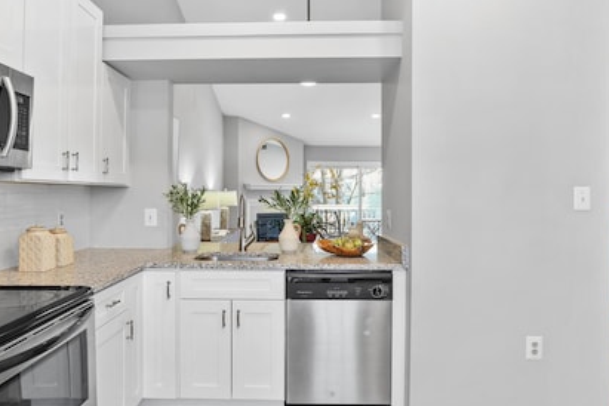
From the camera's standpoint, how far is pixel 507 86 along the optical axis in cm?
259

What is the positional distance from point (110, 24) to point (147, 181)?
1.01 metres

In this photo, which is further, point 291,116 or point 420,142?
point 291,116

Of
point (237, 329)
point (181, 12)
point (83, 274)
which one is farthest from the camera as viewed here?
point (181, 12)

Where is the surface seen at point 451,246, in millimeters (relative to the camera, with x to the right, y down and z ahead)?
(721, 215, 2618)

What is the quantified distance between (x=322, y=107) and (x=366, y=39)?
5.20 meters

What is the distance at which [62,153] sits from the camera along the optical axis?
2402 millimetres

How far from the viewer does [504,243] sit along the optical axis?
103 inches

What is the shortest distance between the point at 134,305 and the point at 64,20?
1.42m

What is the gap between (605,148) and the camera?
261 centimetres

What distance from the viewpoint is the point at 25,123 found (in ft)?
6.65

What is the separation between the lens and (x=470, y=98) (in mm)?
2597

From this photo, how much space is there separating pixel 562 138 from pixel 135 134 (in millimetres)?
2494

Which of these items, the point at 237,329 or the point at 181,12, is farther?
the point at 181,12

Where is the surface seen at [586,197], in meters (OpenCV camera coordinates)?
(1.37, -0.03, 2.61)

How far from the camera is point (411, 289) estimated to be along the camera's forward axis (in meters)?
2.63

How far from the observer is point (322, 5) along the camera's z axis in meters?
4.03

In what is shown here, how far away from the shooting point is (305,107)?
8.07 m

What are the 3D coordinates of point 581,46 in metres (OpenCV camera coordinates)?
(1.34, -0.76, 2.60)

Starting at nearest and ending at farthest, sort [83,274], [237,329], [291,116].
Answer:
[83,274]
[237,329]
[291,116]

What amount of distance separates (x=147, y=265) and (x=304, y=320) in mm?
891

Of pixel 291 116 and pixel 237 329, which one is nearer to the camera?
pixel 237 329

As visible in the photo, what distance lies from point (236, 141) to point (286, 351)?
23.0ft
